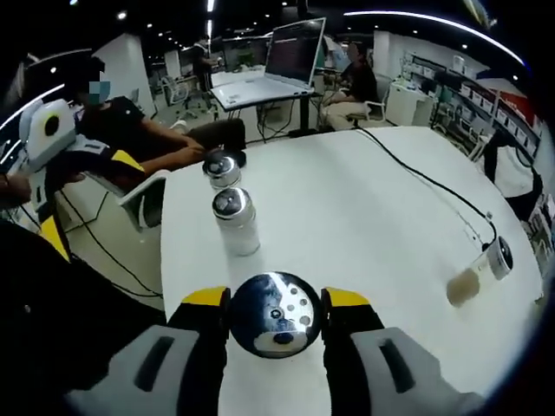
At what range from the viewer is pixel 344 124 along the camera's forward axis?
1.739 metres

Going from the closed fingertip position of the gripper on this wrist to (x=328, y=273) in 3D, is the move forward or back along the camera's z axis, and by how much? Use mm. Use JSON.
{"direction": "forward", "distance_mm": 97}

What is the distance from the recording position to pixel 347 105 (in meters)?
1.561

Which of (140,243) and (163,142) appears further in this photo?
(140,243)

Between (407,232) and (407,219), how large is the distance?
0.105 ft

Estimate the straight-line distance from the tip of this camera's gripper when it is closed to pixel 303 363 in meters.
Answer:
0.123

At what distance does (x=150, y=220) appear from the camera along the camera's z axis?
2.295 ft

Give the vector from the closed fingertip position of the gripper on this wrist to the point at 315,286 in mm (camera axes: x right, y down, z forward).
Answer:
(40, 45, 86)

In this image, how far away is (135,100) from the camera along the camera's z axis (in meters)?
2.266

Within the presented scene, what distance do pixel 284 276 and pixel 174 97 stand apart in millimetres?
3796

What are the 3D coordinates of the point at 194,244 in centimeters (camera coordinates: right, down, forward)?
(-12.5, 5.8, 26.2)

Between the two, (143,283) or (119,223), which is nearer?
(143,283)

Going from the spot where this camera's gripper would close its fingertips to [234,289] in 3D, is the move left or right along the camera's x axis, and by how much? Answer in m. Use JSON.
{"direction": "left", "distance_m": 0.063}

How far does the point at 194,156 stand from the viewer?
67.7cm

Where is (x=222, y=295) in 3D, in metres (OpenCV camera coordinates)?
(-0.030, 0.050, 0.091)

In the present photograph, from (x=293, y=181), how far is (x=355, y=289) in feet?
0.743

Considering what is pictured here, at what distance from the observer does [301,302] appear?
0.088 m

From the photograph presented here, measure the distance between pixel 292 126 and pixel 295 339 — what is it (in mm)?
2298

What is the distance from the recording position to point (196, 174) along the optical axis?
1.270 feet

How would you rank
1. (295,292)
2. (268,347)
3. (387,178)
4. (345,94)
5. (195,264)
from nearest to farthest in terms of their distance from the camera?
1. (268,347)
2. (295,292)
3. (195,264)
4. (387,178)
5. (345,94)

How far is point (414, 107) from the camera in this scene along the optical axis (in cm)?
216.2

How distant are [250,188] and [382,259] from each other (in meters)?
0.262

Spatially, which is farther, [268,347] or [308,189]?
[308,189]

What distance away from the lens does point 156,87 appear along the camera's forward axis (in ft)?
11.182

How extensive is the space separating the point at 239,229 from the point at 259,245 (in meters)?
0.067

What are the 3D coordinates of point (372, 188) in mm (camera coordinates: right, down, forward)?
(198, -39, 333)

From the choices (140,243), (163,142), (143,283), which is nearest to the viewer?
(163,142)
